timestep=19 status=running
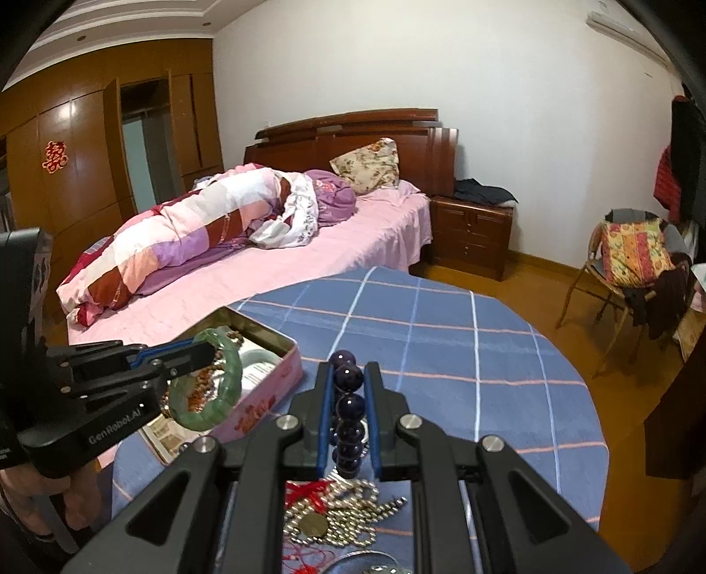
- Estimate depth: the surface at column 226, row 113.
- 236cm
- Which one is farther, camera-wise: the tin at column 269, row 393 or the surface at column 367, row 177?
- the surface at column 367, row 177
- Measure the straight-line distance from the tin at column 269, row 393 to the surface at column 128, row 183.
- 261cm
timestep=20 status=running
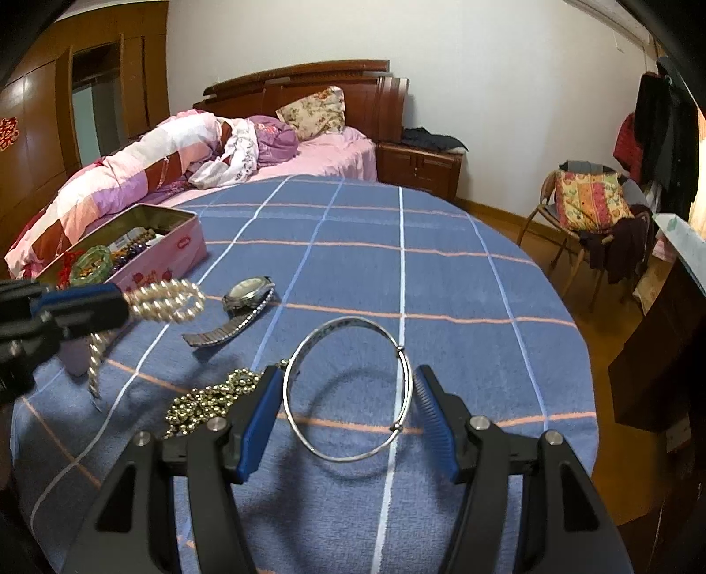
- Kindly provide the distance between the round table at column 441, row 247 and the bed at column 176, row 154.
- 101cm
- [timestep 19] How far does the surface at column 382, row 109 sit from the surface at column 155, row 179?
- 283cm
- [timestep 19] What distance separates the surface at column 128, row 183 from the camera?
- 168cm
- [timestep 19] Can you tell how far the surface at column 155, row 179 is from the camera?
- 256cm
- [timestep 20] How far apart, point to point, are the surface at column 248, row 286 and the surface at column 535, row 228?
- 219cm
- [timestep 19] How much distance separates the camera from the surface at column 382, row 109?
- 165cm
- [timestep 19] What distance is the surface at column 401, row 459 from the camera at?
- 6cm
